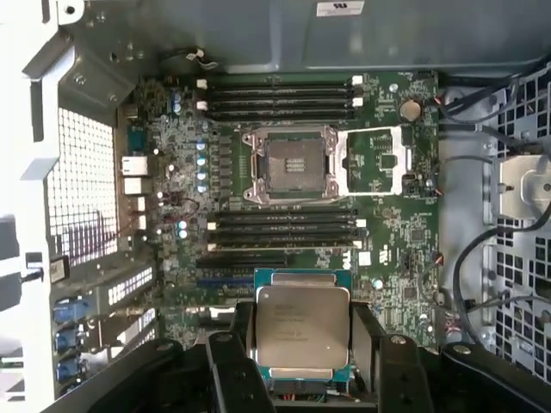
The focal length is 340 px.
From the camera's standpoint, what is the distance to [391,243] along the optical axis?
34.3 centimetres

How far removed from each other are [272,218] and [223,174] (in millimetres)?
65

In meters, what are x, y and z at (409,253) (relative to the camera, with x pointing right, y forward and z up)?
(0.134, 0.343, -0.043)

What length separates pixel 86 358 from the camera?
236 millimetres

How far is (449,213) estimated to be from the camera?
1.173 feet

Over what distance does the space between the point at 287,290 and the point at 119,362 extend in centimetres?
8.0

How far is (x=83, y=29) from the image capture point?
0.679 feet

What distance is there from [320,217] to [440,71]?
19.0 centimetres

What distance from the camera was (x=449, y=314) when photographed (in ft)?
1.12

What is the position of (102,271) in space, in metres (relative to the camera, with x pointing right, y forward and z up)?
(-0.139, 0.269, -0.048)

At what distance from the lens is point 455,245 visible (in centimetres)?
35.9

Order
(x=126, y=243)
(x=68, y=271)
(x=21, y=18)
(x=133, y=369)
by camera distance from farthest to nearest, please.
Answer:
1. (x=126, y=243)
2. (x=68, y=271)
3. (x=21, y=18)
4. (x=133, y=369)

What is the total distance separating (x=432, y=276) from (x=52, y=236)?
1.093 ft

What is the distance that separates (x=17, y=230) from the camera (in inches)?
7.56

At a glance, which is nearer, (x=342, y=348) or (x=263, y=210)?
(x=342, y=348)

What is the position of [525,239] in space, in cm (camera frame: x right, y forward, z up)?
(22.6, 30.5, -2.6)

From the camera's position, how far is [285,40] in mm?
269

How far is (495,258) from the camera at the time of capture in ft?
1.15

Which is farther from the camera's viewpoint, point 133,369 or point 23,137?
point 23,137

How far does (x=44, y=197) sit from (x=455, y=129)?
36.6 centimetres

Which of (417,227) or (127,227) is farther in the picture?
(417,227)

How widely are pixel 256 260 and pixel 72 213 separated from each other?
0.548ft

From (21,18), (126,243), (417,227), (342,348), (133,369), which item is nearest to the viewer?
(133,369)
